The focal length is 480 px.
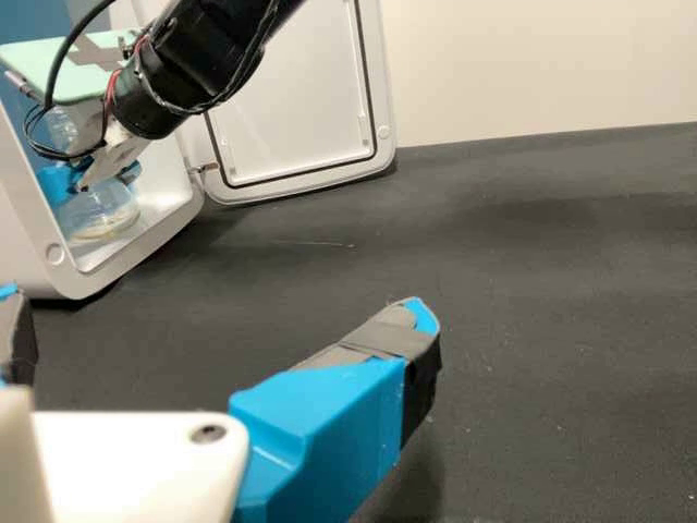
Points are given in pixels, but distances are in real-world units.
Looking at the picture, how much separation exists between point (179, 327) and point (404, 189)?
0.34 metres

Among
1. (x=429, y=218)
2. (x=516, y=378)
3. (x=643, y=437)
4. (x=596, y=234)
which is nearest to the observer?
(x=643, y=437)

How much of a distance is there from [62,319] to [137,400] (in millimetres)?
172

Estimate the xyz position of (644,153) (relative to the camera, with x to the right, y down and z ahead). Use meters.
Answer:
(0.360, -0.133, 0.596)

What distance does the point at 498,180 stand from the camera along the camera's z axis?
1.946 feet

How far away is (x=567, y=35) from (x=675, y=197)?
0.32m

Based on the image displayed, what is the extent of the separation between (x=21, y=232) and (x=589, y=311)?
1.455 feet

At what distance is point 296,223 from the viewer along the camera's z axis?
1.877ft

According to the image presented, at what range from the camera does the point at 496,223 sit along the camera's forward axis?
48.2 cm

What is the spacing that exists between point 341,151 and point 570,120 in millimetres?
344

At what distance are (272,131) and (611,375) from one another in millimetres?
494

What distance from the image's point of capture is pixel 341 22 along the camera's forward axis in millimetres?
603

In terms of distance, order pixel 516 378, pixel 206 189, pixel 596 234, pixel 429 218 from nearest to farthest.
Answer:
pixel 516 378 → pixel 596 234 → pixel 429 218 → pixel 206 189

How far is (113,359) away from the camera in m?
0.38

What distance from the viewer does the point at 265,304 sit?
1.353 feet

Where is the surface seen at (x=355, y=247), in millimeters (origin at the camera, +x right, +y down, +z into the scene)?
(10, -15, 485)

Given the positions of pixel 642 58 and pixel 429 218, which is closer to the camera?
pixel 429 218

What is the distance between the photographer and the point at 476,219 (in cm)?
50.0

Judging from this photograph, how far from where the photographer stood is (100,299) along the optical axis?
0.47 metres

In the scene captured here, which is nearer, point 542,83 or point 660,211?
point 660,211

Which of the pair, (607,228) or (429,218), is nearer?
(607,228)

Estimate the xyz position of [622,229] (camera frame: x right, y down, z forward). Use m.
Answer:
(0.242, -0.030, 0.432)

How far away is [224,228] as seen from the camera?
596 millimetres
